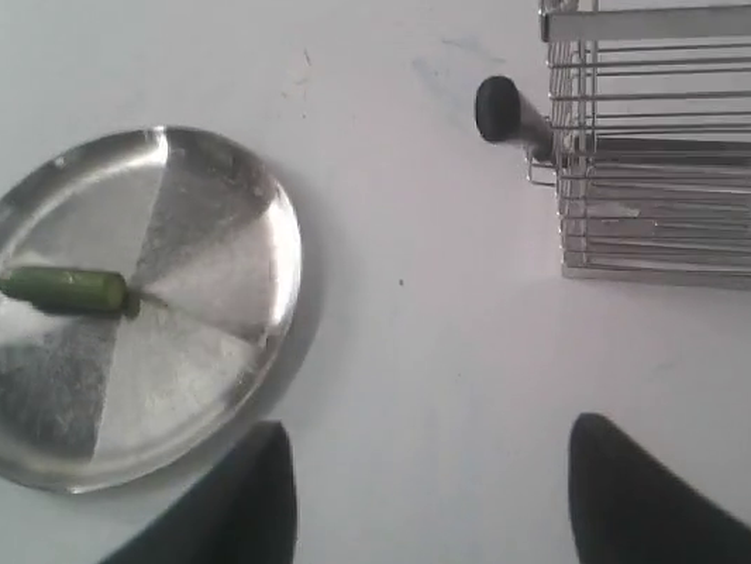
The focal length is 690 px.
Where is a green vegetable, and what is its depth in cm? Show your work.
Location: (64, 289)
Edges: (59, 313), (62, 268)
Apparent size = √((62 − 59)² + (313 − 268)²) = 45 px
Physical size ≈ 3.1 cm
Depth = focal length × physical size ÷ apparent size = 690 × 3.1 ÷ 45 = 47.5 cm
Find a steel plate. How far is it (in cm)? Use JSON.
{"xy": [234, 270], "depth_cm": 47.4}
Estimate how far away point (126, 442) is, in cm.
43.2
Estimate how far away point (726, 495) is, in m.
0.371
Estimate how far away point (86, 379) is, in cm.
45.6
